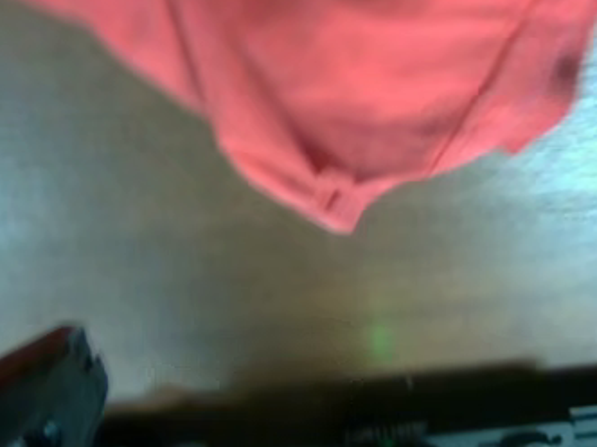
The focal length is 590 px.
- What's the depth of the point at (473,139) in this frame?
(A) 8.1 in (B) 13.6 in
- (A) 8.1 in
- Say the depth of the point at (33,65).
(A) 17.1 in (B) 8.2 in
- (B) 8.2 in
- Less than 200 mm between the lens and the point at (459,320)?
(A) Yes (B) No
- (B) No
